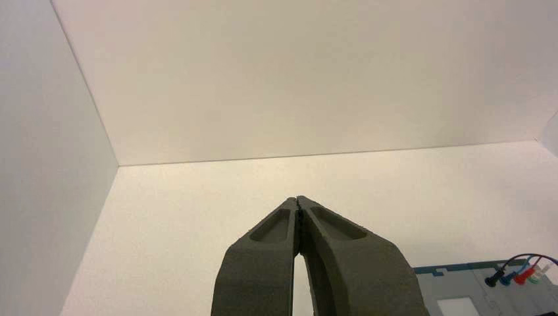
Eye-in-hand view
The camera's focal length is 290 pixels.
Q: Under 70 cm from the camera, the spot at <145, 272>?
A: yes
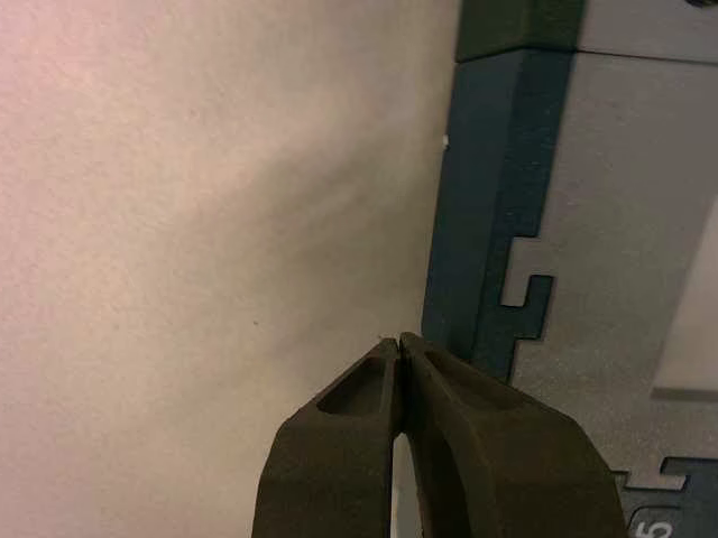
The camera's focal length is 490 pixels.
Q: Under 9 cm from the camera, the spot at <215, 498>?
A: no
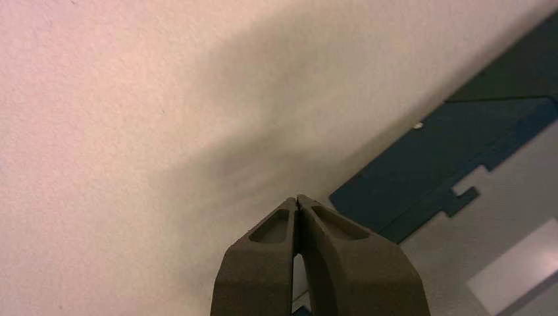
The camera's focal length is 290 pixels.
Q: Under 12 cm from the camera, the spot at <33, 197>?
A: no
